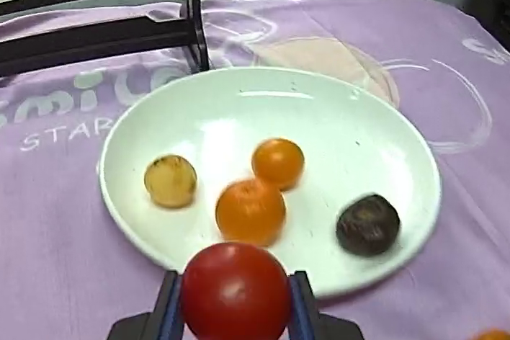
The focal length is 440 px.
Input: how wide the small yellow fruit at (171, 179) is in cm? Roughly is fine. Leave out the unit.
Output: 4
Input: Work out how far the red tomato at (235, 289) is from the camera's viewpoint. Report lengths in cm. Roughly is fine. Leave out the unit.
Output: 10
